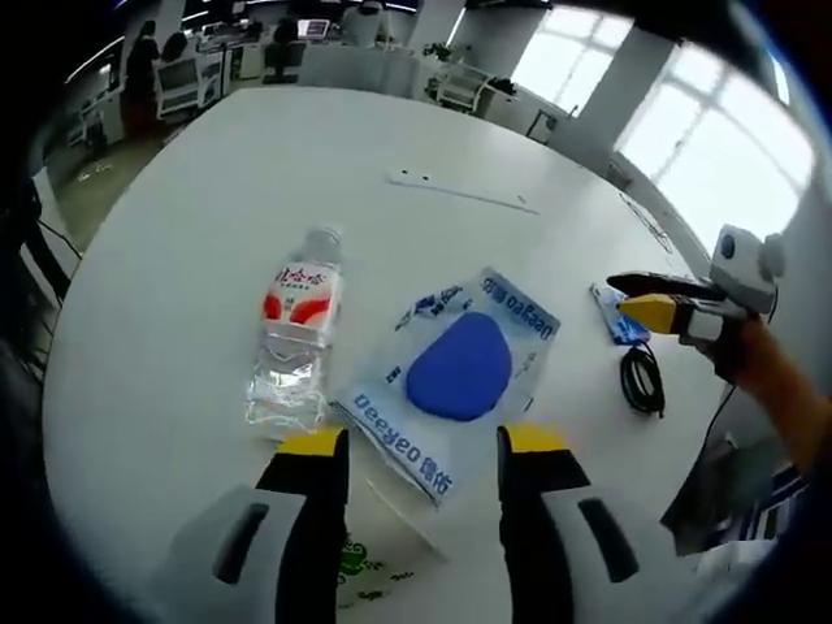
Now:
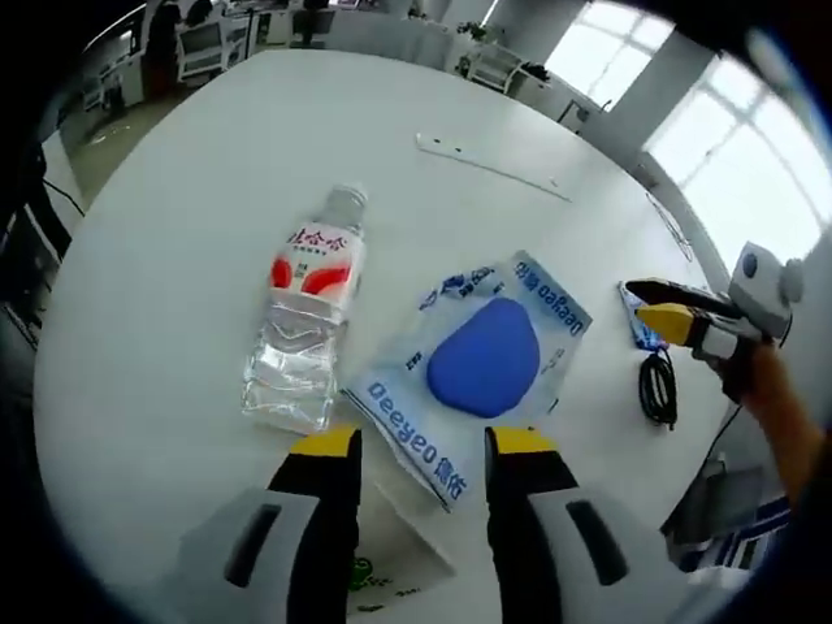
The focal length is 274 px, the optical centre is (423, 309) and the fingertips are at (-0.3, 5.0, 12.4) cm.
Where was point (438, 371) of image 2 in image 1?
[416, 382]
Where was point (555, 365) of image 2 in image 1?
[529, 368]
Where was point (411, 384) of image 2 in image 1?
[392, 394]
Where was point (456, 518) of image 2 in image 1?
[445, 511]
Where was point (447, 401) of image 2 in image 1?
[426, 408]
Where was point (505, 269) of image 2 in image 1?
[472, 286]
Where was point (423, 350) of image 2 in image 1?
[401, 364]
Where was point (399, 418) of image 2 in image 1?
[383, 424]
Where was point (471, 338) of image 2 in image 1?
[445, 351]
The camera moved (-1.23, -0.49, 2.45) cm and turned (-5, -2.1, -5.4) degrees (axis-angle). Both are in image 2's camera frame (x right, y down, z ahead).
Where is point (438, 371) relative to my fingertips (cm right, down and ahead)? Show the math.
Same point in image 1: (416, 382)
Lens distortion: too large to triangulate
Estimated depth ~ 17.6 cm
Right of the camera = (x - centre x) * depth / focal length = (438 - 423) * 17.6 / 274 = 1.0 cm
Down from the camera = (y - centre y) * depth / focal length = (371 - 309) * 17.6 / 274 = 4.0 cm
From the fingertips = (right, down, depth) - fingertips = (1.0, 4.0, 17.6) - (-0.3, 5.0, 12.4) = (1.3, -1.0, 5.2) cm
If I closed now, would that point be between the fingertips? no
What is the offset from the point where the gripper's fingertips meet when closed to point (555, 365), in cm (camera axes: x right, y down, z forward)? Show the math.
Same point in image 1: (529, 368)
Lens distortion: too large to triangulate
Estimated depth ~ 21.3 cm
Right of the camera ~ 11.4 cm
Down from the camera ~ 4.9 cm
From the fingertips = (right, down, depth) - fingertips = (11.4, 4.9, 21.3) - (-0.3, 5.0, 12.4) = (11.7, -0.1, 8.9) cm
If I closed now, would that point be between the fingertips? no
